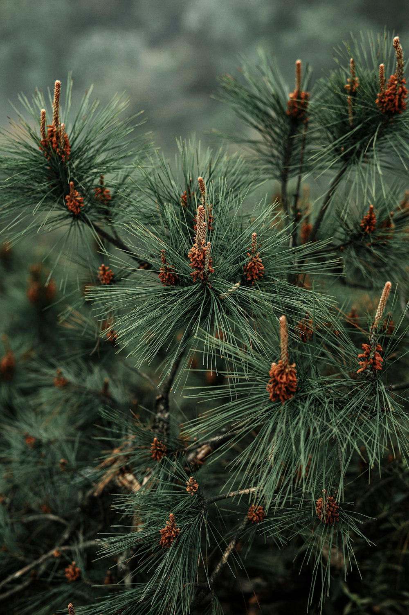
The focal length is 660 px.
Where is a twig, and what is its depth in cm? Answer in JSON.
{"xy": [297, 188], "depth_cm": 79.5}
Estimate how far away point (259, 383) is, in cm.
58.1
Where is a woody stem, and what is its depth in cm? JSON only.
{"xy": [327, 200], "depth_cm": 75.4}
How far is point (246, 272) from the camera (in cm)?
62.3
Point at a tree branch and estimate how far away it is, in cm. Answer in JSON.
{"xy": [221, 564], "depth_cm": 62.4}
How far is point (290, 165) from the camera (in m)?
0.852
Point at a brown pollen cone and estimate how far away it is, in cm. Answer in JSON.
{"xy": [282, 371], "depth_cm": 55.4}
